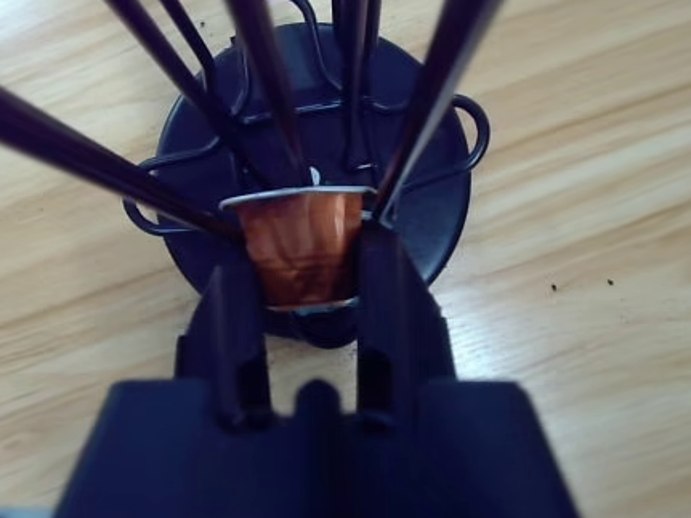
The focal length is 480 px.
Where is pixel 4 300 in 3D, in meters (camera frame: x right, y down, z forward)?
(-0.129, 0.016, 0.171)

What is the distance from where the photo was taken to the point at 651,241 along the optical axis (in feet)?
0.565

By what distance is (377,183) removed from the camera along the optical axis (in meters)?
0.158

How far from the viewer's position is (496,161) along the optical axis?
6.85 inches

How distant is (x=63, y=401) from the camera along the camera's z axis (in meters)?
0.168

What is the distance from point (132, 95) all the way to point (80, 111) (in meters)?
0.021

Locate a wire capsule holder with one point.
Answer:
[316,135]

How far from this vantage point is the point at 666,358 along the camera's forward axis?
0.556ft

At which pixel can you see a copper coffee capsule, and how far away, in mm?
[300,246], 102 mm

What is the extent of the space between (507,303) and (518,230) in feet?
0.086

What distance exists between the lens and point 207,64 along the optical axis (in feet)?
0.533

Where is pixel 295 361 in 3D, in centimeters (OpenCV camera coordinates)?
(-1.8, 3.7, 17.0)

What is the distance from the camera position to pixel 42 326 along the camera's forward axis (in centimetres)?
17.0

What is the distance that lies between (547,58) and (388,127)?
67mm

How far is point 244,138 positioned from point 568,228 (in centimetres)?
11.7

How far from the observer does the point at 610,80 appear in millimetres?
176
